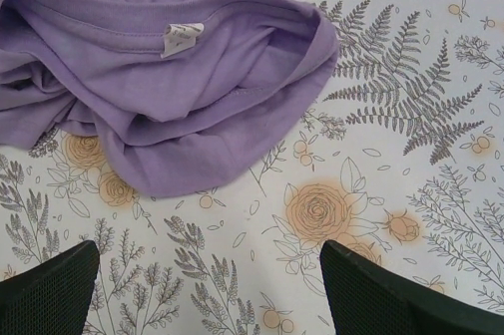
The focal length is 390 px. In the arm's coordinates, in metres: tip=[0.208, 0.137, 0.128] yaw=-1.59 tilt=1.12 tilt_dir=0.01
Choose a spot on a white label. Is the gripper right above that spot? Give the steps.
White label: at (179, 38)
Going straight down, the gripper lands at: (221, 271)
Offset right in the picture ≈ -0.020 m
Offset up in the picture ≈ 0.129 m
Picture right, in the arm's axes = (cos(yaw), sin(yaw)) = (cos(-1.59), sin(-1.59)) = (-0.019, -1.000)
Picture up, in the arm's axes = (-sin(yaw), cos(yaw)) = (1.000, -0.019)
Move = offset right * picture right + offset up * picture up = -0.020 * (-0.019, -1.000) + 0.129 * (1.000, -0.019) = (0.129, 0.018) m
New position = tip + move = (0.208, 0.137) + (0.129, 0.018) = (0.337, 0.155) m
Length of the move = sqrt(0.129^2 + 0.018^2) = 0.130 m
Lined up (within 0.02 m)? 0.130 >= 0.02, so no
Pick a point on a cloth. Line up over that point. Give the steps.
Cloth: at (55, 45)
Going straight down, the gripper lands at: (221, 271)
Offset right in the picture ≈ -0.094 m
Offset up in the picture ≈ 0.127 m
Picture right, in the arm's axes = (cos(yaw), sin(yaw)) = (cos(-1.59), sin(-1.59)) = (-0.019, -1.000)
Picture up, in the arm's axes = (-sin(yaw), cos(yaw)) = (1.000, -0.019)
Move = offset right * picture right + offset up * picture up = -0.094 * (-0.019, -1.000) + 0.127 * (1.000, -0.019) = (0.129, 0.092) m
New position = tip + move = (0.208, 0.137) + (0.129, 0.092) = (0.337, 0.229) m
Length of the move = sqrt(0.129^2 + 0.092^2) = 0.158 m
Lined up to begin with (within 0.02 m)? 0.158 >= 0.02, so no
